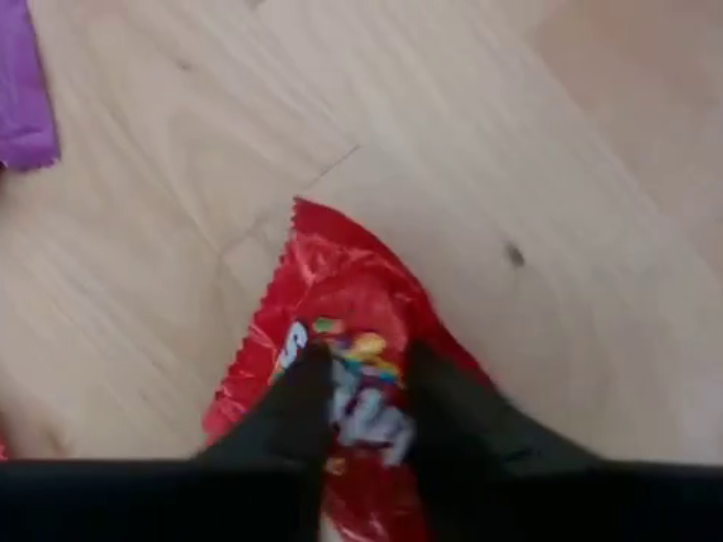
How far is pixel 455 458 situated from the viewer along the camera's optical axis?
0.074 meters

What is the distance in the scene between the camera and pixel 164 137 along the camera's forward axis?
4.30 inches

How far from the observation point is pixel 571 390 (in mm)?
112

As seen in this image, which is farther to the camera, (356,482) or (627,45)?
(627,45)

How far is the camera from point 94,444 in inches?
4.35

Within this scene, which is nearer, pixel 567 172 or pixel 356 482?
pixel 356 482

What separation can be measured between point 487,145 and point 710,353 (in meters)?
0.067

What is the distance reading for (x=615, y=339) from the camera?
0.112 m

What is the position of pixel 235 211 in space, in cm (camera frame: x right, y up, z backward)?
(-2.9, 1.4, -11.0)

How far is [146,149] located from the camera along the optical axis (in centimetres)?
10.9

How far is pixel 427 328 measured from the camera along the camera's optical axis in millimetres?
100

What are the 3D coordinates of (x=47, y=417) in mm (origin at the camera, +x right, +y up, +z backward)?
(-76, -35, -110)

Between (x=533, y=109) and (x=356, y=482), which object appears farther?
(x=533, y=109)

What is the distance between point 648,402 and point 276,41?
11.6 cm

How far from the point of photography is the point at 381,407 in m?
0.092

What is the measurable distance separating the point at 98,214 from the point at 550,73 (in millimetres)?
107

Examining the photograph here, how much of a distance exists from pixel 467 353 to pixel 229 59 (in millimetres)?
85
